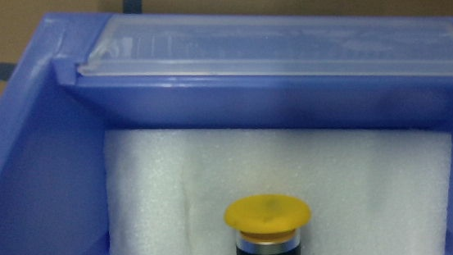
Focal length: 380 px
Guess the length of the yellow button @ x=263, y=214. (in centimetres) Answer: about 3.8 centimeters
